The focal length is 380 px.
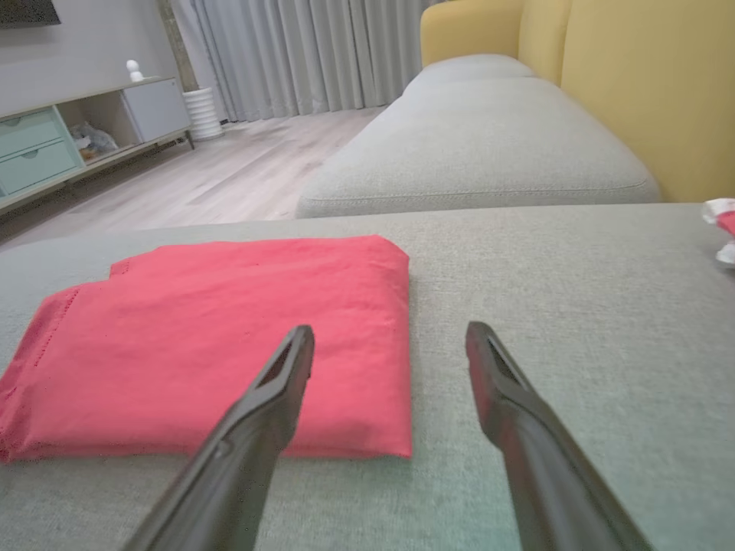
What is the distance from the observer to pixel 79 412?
16.8cm

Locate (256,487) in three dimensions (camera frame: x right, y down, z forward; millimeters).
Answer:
(-21, 39, 67)

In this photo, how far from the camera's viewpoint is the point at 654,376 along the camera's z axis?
0.167 m

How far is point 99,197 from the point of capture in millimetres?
2180

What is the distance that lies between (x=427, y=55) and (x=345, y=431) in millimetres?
2861

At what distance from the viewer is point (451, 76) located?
1.597 meters

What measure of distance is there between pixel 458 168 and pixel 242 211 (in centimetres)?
123.9

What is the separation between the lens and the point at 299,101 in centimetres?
363.8

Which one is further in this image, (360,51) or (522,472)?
(360,51)

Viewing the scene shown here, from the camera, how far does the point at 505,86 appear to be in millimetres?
1135

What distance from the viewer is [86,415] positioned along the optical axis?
0.167 metres

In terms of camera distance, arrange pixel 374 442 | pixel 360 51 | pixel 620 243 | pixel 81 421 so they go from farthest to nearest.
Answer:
1. pixel 360 51
2. pixel 620 243
3. pixel 81 421
4. pixel 374 442

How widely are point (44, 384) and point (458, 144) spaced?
601mm

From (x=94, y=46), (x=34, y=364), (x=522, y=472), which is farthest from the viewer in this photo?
(x=94, y=46)

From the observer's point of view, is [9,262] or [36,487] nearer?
[36,487]

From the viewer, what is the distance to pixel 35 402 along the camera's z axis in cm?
17.6

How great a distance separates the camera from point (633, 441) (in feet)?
0.470

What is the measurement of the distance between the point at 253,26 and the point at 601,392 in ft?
13.368

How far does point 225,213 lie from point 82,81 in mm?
1719

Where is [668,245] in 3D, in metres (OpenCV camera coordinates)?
(0.222, -0.023, 0.267)

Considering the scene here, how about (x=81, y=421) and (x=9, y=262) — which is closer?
(x=81, y=421)

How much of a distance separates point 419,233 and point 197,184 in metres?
2.049

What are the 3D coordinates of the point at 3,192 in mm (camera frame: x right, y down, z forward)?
(-1626, -372, 1719)
